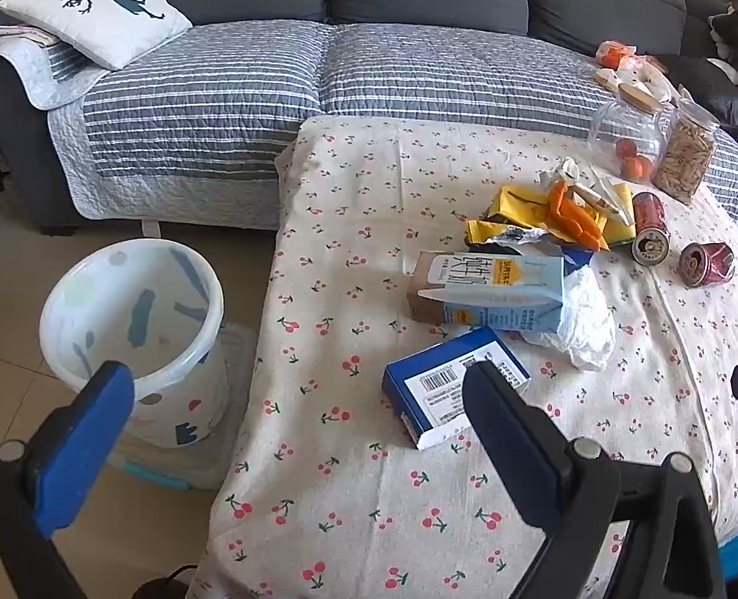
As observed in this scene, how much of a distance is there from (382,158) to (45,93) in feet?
2.251

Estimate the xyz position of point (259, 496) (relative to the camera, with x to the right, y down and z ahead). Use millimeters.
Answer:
(-63, 126, 223)

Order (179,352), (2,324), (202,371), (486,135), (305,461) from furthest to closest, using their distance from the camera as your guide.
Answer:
(2,324) > (486,135) > (179,352) > (202,371) > (305,461)

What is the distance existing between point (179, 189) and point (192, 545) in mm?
608

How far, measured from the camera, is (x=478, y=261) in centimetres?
30.2

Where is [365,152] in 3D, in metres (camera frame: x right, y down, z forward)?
(-0.001, -0.189, 0.492)

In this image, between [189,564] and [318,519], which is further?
[189,564]

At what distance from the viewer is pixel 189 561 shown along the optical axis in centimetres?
42.1

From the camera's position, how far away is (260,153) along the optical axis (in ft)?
1.978

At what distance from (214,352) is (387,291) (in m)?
0.172

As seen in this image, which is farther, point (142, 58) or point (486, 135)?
point (142, 58)

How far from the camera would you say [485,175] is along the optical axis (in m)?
0.475

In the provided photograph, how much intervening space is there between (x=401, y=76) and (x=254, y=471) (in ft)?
1.945

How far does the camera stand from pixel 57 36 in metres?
0.483

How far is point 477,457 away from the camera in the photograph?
0.246 m

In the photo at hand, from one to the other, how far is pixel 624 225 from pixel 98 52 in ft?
2.938

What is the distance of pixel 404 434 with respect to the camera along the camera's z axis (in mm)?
254

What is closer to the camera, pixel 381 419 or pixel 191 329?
pixel 381 419

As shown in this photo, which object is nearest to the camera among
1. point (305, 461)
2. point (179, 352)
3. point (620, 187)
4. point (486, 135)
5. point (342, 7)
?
point (305, 461)

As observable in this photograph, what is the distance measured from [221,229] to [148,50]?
44.8cm

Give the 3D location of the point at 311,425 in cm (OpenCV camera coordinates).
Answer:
(-3.6, 8.5, 25.8)

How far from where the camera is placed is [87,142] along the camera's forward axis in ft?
1.871

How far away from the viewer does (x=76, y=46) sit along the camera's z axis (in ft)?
1.660
